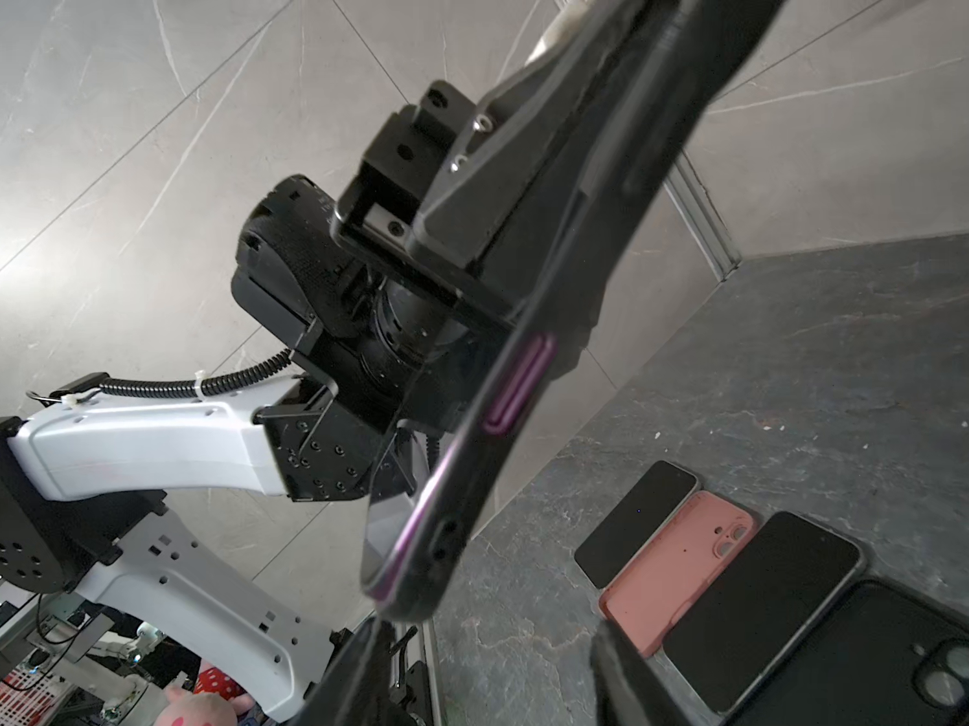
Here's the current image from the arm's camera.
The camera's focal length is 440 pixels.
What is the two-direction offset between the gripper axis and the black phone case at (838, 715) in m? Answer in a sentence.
To aim the arm at the black phone case at (838, 715), jog it 0.204 meters to the right and 0.184 meters down.
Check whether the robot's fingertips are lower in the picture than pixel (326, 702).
No.
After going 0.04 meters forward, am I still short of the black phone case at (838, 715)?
yes
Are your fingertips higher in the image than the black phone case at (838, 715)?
Yes.
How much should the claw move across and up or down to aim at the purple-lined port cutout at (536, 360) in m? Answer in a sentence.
In the plane normal to the approach direction, the tool must move to align with the purple-lined port cutout at (536, 360) by 0.009 meters to the right and 0.059 meters up.
